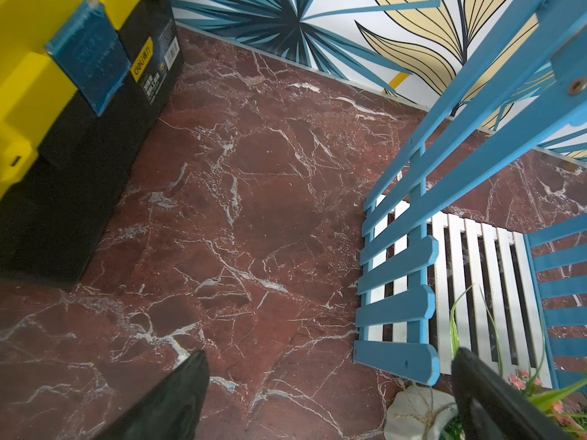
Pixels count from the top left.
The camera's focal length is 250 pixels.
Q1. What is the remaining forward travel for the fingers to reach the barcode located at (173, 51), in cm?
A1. 33.6 centimetres

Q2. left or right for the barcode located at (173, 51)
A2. left

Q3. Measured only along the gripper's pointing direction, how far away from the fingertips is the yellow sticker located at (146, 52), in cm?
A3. 27.2 centimetres

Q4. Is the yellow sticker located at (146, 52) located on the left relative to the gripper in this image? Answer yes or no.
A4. yes

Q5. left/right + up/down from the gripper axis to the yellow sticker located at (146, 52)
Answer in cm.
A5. left by 21.2 centimetres / up by 12.0 centimetres

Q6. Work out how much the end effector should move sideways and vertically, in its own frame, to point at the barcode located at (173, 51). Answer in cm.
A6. left by 21.5 centimetres / up by 12.8 centimetres

